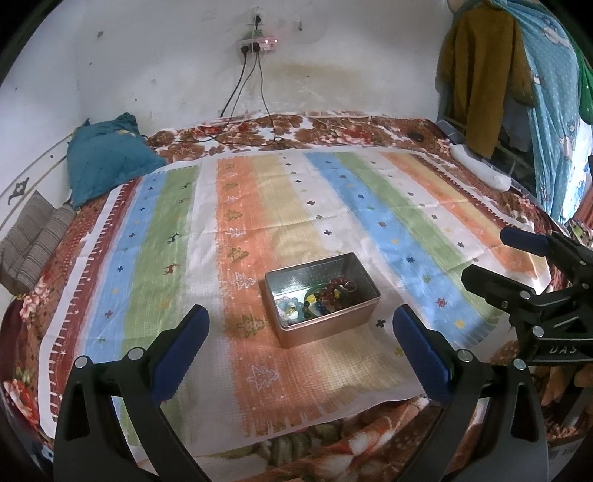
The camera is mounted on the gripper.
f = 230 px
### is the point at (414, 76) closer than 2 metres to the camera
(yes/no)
yes

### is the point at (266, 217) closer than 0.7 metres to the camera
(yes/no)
yes

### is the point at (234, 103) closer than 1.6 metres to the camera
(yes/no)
yes

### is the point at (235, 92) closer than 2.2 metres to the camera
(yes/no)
yes

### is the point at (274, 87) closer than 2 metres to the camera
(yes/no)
yes

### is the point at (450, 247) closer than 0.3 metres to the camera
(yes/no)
no

